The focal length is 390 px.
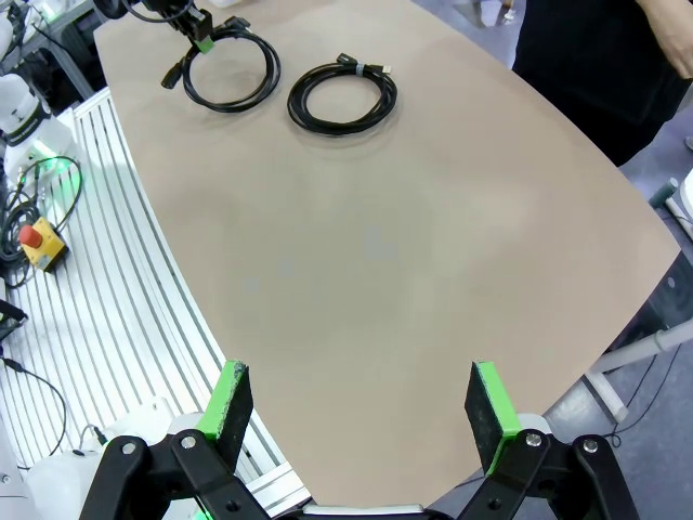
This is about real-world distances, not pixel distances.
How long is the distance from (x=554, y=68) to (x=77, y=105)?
2357 millimetres

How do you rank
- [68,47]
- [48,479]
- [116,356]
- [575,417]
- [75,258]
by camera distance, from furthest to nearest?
[68,47], [575,417], [75,258], [116,356], [48,479]

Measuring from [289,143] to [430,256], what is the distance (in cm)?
24.7

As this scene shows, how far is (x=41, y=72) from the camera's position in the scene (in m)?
1.787

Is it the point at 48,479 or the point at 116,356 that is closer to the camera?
the point at 48,479

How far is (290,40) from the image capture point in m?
0.608

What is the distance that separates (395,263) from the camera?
1.455 ft

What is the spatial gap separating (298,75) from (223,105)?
0.434ft

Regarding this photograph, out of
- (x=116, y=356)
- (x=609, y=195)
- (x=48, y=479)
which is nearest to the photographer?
(x=48, y=479)

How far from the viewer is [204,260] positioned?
456 mm

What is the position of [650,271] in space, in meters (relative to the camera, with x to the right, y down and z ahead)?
(0.416, 0.004, 0.421)

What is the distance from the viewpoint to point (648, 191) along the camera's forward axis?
1.503m

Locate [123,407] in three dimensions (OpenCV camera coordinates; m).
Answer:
(-0.365, 0.227, 0.532)

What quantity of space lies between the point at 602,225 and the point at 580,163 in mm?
104

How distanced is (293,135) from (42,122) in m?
0.660

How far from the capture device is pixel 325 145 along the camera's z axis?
51.0 centimetres

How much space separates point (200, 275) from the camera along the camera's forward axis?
0.449m

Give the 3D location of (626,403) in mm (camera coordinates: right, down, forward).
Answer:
(1068, 517, 1155)

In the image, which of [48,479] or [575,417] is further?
[575,417]

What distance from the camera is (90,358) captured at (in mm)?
566

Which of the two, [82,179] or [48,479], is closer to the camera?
[48,479]

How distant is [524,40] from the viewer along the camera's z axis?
0.621m

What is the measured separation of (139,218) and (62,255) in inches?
7.94
